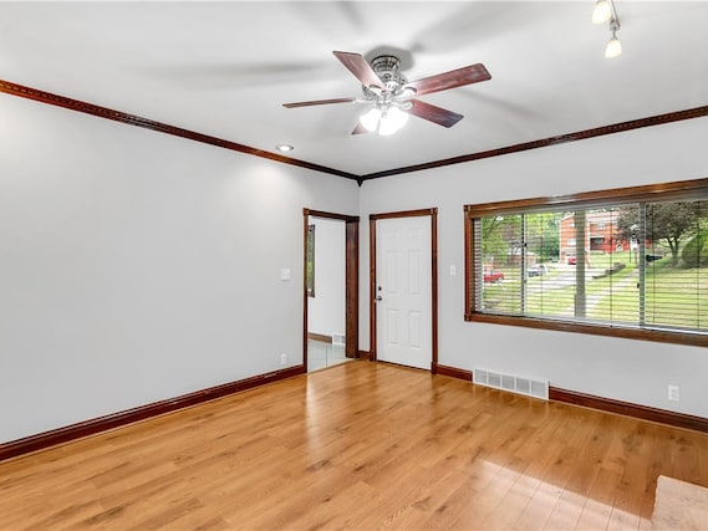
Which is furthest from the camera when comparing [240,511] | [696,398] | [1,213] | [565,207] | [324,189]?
[324,189]

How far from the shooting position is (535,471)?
2.57 meters

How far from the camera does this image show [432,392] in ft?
13.4

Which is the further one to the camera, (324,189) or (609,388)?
(324,189)

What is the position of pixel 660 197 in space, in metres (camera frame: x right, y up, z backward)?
(2.61, 0.59, -3.41)

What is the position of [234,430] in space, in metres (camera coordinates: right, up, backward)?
(-0.97, -1.33, -3.12)

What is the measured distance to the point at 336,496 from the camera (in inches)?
89.4

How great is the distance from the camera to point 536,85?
2.75 m

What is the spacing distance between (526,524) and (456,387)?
2.20 m

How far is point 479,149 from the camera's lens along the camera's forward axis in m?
4.22

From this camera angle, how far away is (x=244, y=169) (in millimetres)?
4098

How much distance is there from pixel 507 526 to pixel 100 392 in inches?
118

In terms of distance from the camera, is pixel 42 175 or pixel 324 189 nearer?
pixel 42 175

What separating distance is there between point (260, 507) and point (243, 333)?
6.92 feet

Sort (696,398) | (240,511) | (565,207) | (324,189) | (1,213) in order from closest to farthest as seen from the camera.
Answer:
(240,511), (1,213), (696,398), (565,207), (324,189)

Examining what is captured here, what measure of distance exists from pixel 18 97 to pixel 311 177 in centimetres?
282

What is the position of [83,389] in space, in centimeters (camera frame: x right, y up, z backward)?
(-209, -96, -295)

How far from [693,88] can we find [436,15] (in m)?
2.18

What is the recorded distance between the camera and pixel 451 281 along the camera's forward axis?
182 inches

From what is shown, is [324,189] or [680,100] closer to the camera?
[680,100]

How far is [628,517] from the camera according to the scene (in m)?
2.12

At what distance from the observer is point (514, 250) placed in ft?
14.0

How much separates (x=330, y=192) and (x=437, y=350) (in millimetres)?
2388
